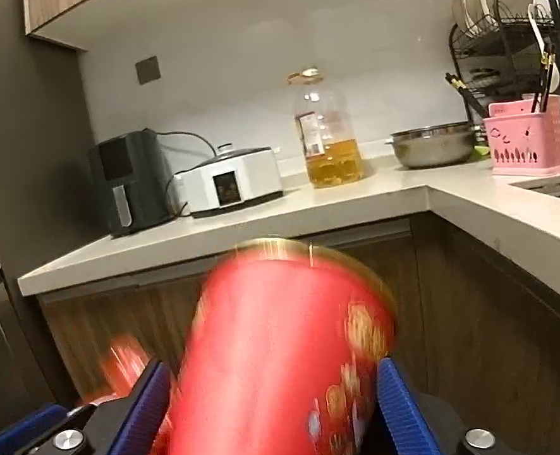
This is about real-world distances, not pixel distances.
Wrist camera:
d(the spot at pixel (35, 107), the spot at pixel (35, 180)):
24.7 centimeters
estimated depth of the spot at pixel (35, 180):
95.8 centimeters
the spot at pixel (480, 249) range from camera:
51.3 centimeters
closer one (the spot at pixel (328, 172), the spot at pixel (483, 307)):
the spot at pixel (483, 307)
